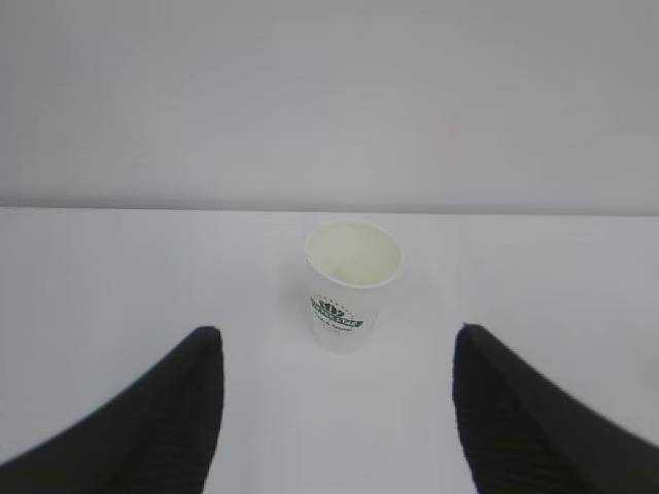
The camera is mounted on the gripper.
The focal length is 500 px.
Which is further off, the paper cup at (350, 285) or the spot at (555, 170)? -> It's the spot at (555, 170).
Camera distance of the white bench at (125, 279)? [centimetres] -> Estimated at 55.4 centimetres.
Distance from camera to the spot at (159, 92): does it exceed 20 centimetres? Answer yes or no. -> Yes
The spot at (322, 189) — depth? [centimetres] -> Depth: 67.3 centimetres.
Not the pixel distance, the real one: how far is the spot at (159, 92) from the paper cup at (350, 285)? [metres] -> Around 0.319 metres, point to point.
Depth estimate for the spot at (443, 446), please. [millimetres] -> Around 443 millimetres.
